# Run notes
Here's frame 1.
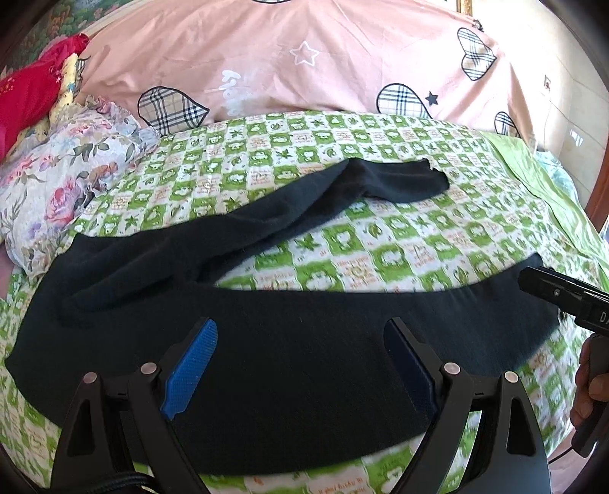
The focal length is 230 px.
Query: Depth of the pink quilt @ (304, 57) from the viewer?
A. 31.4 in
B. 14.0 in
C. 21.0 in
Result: B
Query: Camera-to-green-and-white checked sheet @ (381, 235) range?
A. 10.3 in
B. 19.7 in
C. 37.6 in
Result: A
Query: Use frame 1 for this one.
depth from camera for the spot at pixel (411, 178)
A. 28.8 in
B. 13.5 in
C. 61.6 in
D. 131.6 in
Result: B
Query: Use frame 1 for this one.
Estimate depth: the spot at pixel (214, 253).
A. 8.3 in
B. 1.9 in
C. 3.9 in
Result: A
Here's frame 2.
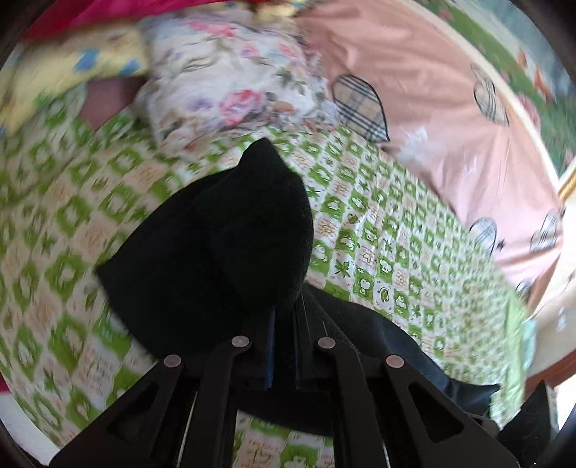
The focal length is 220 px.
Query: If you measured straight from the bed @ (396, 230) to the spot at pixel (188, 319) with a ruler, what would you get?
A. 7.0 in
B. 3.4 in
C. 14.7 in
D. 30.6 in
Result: C
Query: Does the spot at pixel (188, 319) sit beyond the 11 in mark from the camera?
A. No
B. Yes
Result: A
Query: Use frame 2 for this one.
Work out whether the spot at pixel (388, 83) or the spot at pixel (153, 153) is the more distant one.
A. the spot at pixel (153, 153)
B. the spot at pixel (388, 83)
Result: B
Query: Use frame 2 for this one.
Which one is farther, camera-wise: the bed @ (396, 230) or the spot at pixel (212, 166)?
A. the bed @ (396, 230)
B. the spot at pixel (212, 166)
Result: A
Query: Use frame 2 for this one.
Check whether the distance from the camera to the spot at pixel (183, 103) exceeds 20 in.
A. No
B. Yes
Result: A
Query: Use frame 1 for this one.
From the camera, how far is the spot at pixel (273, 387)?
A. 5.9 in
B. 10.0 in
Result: A
